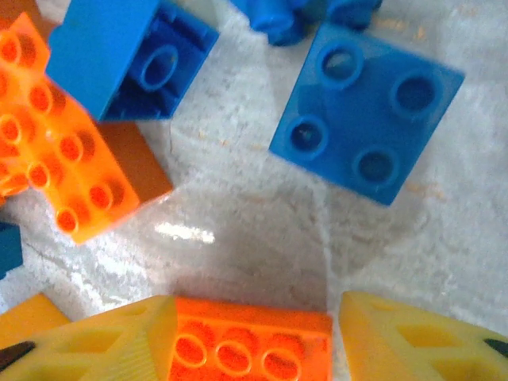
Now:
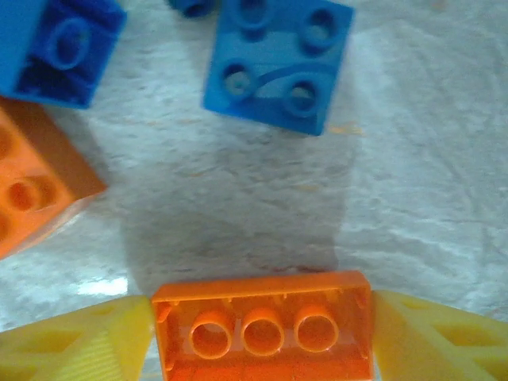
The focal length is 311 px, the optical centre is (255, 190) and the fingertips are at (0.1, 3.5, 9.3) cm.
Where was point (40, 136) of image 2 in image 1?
[123, 146]
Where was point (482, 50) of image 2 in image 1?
out of view
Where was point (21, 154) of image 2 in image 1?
[104, 162]
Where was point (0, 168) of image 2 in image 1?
[87, 171]
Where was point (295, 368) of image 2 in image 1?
out of view
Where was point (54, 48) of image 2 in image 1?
[146, 72]
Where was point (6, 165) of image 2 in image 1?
[91, 168]
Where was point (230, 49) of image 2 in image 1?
[305, 104]
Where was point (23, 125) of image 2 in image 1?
[109, 137]
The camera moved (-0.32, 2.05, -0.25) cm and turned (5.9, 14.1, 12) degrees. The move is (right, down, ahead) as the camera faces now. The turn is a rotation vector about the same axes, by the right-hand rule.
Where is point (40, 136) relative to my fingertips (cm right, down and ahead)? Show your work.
In image 1: (123, 146)
Lens distortion: small
Without the rotation = (123, 146) rotated by (-5.9, -14.1, -12) degrees = (17, 215)
Shift in y = 215 - 136 = 79 px
Pixels from centre = 215 - 190 = 25 px
Depth = (focal length · move down - pixels from centre · move ahead) / shift = (311 · 2.05 - 25 · (-0.25)) / 79 = (637.55 - (-6.25)) / 79 = 643.8 / 79 = 8.1 cm
Right of the camera = (x - centre x) · depth / focal length = (40 - 255) · 8.1 / 311 = -5.6 cm
Down from the camera = (y - centre y) · depth / focal length = (136 - 190) · 8.1 / 311 = -1.4 cm
Offset = (right, down, depth) - fingertips = (-5.6, -1.4, 8.1) - (0.1, 3.5, 9.3) = (-5.7, -4.9, -1.2) cm
Between the fingers? no
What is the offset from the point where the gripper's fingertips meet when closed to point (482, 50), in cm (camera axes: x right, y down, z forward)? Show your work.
In image 1: out of view, so can't triangulate
Depth by eye ≈ 9.3 cm
Right of the camera = (x - centre x) · depth / focal length = (482 - 255) · 9.3 / 311 = 6.8 cm
Down from the camera = (y - centre y) · depth / focal length = (50 - 190) · 9.3 / 311 = -4.2 cm
Offset = (right, down, depth) - fingertips = (6.8, -4.2, 9.3) - (0.1, 3.5, 9.3) = (6.7, -7.7, 0.0) cm
Between the fingers? no
